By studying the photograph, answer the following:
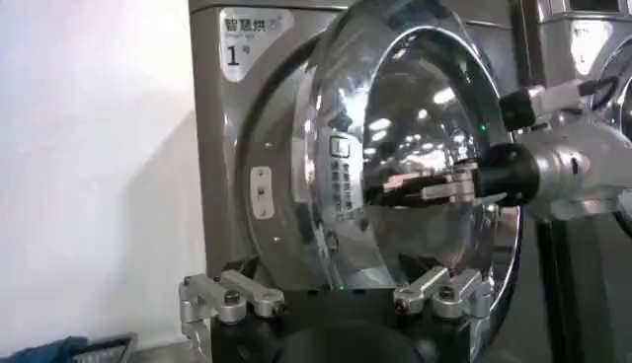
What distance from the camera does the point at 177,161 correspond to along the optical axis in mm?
1127

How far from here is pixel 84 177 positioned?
1.029 m

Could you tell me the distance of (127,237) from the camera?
105.4cm

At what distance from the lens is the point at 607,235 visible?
2.216 ft

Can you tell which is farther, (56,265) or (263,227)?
(56,265)

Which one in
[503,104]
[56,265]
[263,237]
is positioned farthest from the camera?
[56,265]

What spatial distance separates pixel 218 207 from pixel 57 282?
839mm

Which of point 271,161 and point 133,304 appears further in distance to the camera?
point 133,304

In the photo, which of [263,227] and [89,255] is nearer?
[263,227]

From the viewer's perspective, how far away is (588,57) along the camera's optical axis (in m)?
0.721

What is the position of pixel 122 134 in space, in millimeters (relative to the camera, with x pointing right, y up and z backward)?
(-646, 170, -1078)

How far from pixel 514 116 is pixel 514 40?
475 millimetres

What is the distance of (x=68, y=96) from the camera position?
1033 mm

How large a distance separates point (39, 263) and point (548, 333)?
4.329 ft

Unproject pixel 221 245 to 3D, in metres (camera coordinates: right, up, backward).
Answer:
(-0.143, -0.089, -0.489)

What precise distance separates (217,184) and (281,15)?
0.296 m

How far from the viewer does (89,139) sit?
1044mm

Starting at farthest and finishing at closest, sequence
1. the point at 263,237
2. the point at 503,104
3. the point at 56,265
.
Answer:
1. the point at 56,265
2. the point at 263,237
3. the point at 503,104

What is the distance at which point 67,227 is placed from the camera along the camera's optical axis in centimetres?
99.9

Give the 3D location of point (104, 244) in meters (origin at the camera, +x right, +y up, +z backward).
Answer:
(-0.677, -0.186, -1.029)

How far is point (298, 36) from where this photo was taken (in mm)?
538

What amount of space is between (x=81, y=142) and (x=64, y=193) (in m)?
0.169

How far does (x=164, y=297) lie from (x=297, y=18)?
0.963 metres
